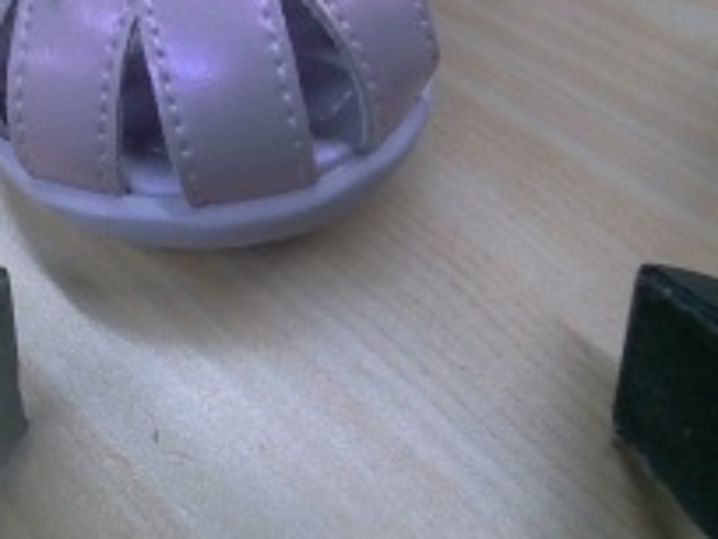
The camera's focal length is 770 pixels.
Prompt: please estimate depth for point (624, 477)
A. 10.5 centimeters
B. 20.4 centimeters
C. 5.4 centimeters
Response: A

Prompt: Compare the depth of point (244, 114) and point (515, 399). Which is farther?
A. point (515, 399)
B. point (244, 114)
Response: A

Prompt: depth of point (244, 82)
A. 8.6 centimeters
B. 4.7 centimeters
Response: A

